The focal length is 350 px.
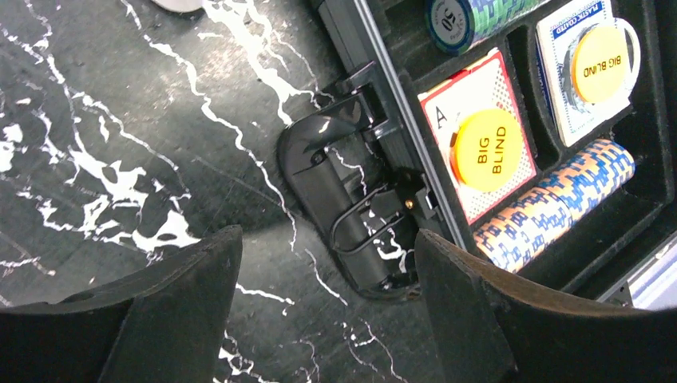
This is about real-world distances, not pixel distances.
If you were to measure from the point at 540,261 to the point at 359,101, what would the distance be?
22.0 cm

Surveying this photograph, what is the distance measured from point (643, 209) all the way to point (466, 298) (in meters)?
0.300

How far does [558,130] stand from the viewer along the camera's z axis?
0.245 m

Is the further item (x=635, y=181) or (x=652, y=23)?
(x=635, y=181)

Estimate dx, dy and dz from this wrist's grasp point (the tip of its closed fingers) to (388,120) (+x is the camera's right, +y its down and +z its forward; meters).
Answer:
(0.030, -0.054, 0.021)

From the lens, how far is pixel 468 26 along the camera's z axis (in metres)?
0.179

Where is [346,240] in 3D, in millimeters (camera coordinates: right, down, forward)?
(9, 27, 204)

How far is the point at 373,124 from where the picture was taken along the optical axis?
173 millimetres

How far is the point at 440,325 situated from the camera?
0.116 m

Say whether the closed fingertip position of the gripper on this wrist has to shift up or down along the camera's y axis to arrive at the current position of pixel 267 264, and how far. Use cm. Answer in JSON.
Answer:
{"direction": "down", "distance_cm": 2.5}

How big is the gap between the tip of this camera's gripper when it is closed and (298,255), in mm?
75

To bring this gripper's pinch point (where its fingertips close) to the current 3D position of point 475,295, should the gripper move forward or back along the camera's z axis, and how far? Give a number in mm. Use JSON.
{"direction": "back", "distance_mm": 61}

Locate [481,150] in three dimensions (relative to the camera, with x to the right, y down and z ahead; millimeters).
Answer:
(86, -26, 199)

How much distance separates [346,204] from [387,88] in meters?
0.069

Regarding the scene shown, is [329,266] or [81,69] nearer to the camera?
[81,69]

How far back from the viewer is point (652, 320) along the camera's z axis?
42mm

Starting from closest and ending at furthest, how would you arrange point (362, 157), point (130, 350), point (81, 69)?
point (130, 350) < point (81, 69) < point (362, 157)

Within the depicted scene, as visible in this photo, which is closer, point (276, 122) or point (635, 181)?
point (276, 122)

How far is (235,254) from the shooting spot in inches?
5.66

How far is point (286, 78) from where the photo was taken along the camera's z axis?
193 mm

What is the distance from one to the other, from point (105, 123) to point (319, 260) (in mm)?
141

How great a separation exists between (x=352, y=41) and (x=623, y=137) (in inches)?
10.13

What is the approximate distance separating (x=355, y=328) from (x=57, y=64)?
22.9cm

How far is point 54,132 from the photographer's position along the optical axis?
0.529 feet

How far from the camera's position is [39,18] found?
151 mm

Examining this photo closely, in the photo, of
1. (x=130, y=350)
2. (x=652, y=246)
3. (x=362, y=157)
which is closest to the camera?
(x=130, y=350)

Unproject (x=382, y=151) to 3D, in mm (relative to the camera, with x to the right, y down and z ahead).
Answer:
(32, -28, 220)
